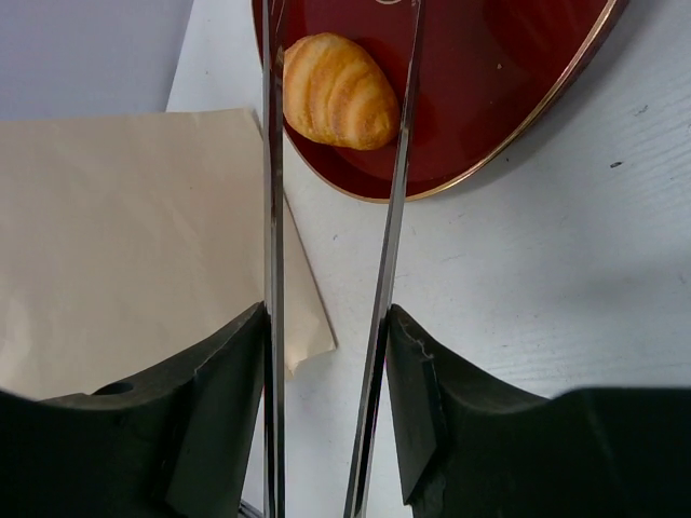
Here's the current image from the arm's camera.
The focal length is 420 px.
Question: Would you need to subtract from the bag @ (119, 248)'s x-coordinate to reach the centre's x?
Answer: No.

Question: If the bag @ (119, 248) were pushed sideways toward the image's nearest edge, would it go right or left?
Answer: Left.

